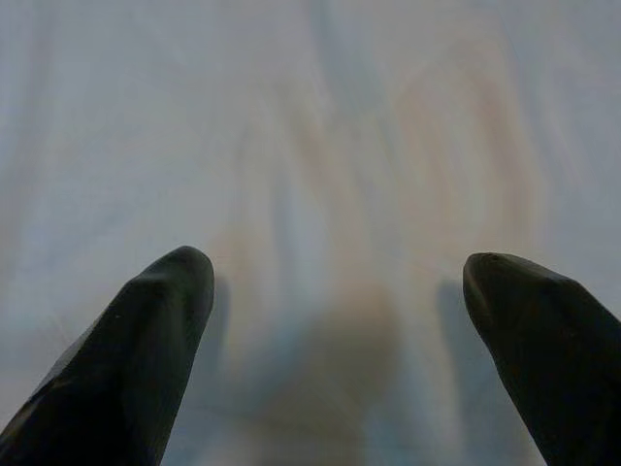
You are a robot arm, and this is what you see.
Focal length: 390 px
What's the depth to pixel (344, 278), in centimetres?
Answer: Its depth is about 13.6 centimetres.
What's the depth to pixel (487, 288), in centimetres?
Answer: Its depth is about 9.1 centimetres.
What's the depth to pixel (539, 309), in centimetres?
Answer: Its depth is about 7.3 centimetres.
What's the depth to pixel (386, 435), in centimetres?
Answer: Its depth is about 11.6 centimetres.
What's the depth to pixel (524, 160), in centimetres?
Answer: Its depth is about 16.4 centimetres.
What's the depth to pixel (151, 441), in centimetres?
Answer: Its depth is about 6.7 centimetres.
